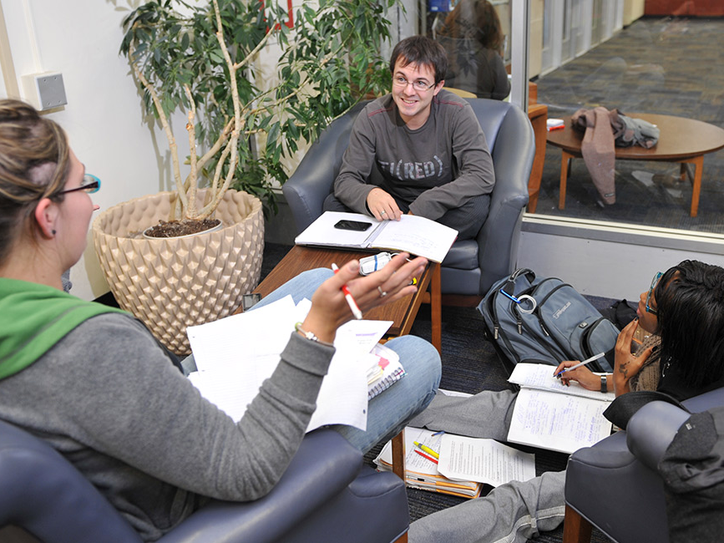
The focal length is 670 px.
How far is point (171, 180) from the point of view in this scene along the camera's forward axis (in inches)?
136

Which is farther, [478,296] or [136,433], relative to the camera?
[478,296]

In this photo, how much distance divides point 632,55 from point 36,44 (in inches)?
99.1

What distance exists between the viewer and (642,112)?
10.1 feet

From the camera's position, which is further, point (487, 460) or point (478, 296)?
point (478, 296)

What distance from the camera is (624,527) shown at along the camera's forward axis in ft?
4.48

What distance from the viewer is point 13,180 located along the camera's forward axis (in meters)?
0.93

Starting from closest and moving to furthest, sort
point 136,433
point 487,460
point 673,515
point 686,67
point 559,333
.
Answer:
point 136,433 → point 673,515 → point 487,460 → point 559,333 → point 686,67

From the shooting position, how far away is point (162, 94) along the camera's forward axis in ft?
10.2

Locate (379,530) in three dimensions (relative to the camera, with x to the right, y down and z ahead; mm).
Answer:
(36, 525, 1359)

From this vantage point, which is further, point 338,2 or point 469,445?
point 338,2

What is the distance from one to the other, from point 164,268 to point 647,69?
2262 millimetres

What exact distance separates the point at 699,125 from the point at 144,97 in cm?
254

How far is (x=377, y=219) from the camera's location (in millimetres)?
2570

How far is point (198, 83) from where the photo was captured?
3263 mm

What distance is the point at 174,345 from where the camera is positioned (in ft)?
9.09

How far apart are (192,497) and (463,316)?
2047 mm

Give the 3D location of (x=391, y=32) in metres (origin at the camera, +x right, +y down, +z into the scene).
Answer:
(0.15, -1.21, 3.40)

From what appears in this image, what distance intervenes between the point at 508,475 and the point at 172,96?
2.21 meters

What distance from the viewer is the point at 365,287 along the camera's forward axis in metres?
1.11

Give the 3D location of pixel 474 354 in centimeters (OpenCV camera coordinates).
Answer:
(46, 34, 272)

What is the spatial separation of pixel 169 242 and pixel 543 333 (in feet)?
4.69

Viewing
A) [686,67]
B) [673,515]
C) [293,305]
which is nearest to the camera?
[673,515]
